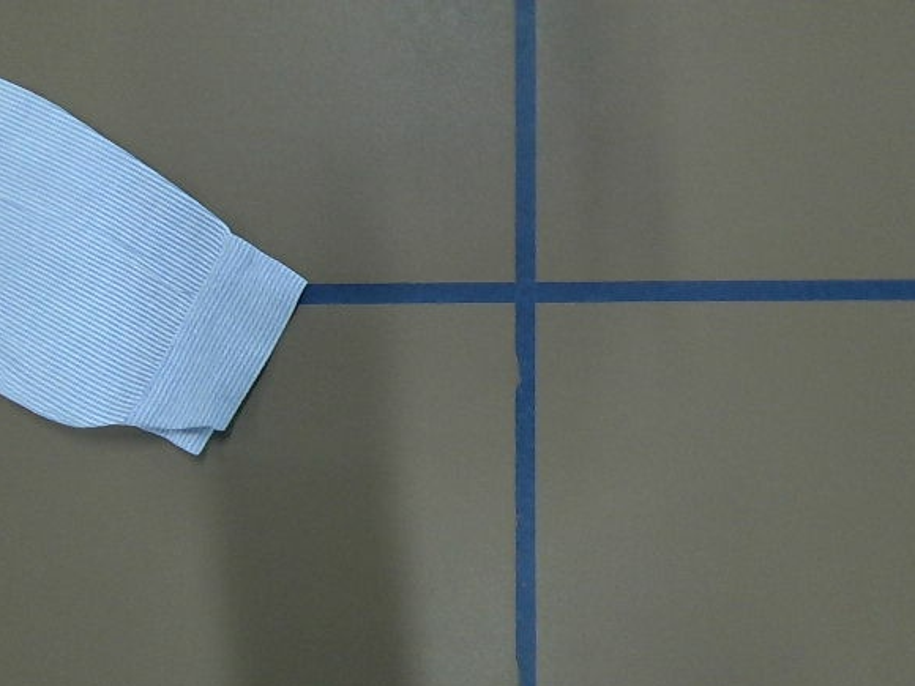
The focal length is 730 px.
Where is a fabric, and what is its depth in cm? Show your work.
Position in the image: (106, 303)
Edges: (11, 399), (132, 158)
Span in pixels = sqrt((132 - 11)^2 + (399 - 158)^2) = 270 px
Actual span: about 13.2 cm
Distance = focal length * actual span / span in pixels = 730 * 13.2 / 270 = 35.7 cm
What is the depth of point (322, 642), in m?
0.361
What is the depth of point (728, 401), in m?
0.354
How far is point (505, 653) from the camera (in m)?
0.359
